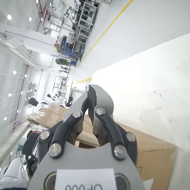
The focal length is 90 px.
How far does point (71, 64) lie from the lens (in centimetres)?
566.5

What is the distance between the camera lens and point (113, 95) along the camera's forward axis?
1.418 ft

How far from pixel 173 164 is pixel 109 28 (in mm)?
2757

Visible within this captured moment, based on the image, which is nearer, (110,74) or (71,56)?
(110,74)

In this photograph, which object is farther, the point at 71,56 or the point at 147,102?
the point at 71,56

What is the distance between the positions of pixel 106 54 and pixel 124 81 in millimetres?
1900

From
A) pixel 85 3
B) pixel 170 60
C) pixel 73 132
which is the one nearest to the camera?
pixel 73 132

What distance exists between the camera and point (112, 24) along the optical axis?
2.056 meters

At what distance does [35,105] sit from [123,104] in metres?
2.289

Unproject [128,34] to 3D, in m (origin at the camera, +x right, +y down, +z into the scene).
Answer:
(0.555, -1.024, 1.419)

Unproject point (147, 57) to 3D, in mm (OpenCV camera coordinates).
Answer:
(173, -123, 286)

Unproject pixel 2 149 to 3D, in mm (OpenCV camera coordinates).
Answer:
(-5559, 3315, 4458)

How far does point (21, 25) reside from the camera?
160.45 inches

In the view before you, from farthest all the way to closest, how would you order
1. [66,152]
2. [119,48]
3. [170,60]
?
[119,48] → [170,60] → [66,152]

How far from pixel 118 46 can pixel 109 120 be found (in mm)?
1862

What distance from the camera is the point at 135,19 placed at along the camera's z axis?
1286 millimetres

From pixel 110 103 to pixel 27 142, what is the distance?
312mm

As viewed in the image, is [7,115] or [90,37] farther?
[7,115]

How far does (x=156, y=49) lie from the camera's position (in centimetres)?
26.0

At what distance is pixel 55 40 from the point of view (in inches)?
180.05

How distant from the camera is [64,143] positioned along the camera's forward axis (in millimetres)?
61

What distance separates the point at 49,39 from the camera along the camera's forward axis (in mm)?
4495

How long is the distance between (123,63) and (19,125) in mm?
8262
